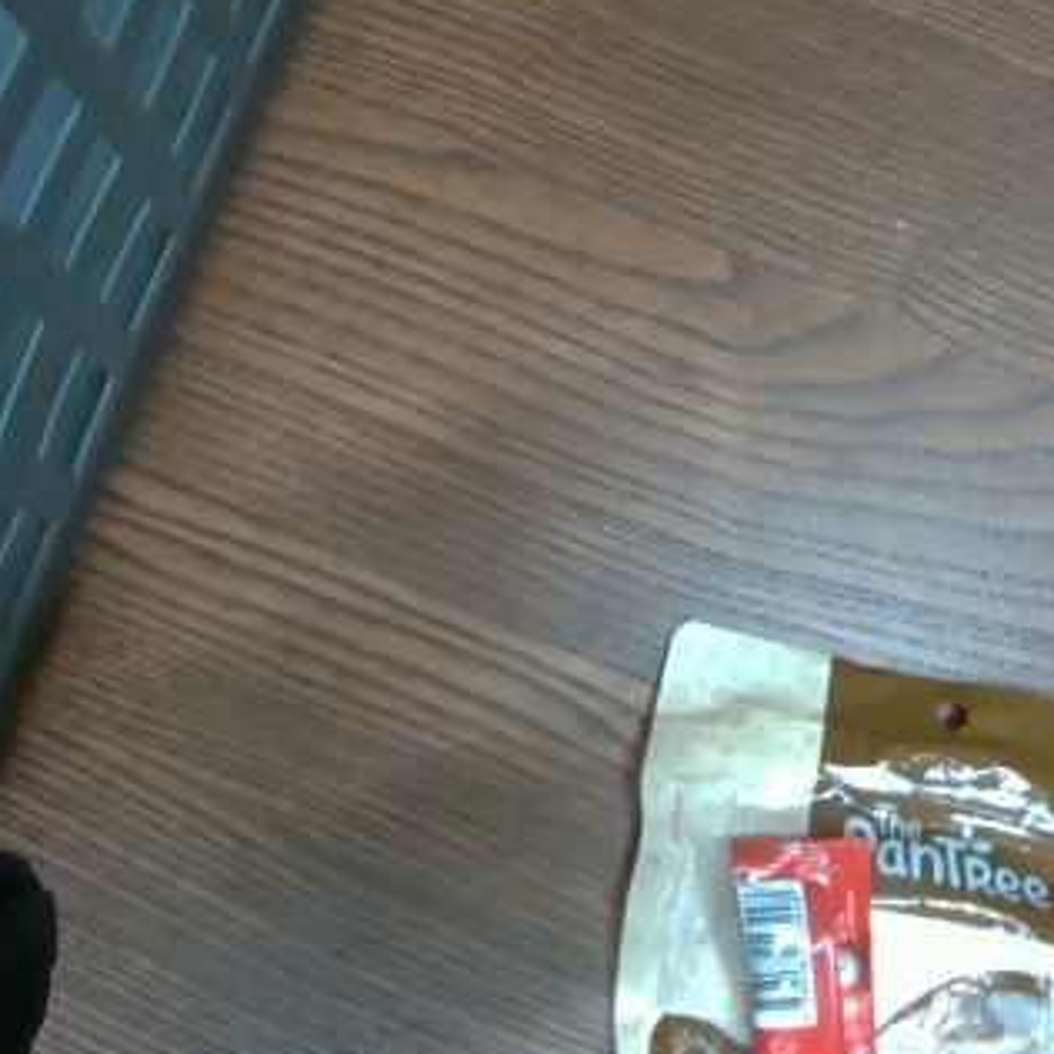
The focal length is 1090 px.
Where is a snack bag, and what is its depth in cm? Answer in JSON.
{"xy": [1038, 812], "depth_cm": 27.7}
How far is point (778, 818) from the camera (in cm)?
27.3
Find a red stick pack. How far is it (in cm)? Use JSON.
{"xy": [808, 878], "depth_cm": 26.0}
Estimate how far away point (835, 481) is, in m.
0.30
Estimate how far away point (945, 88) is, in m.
0.32
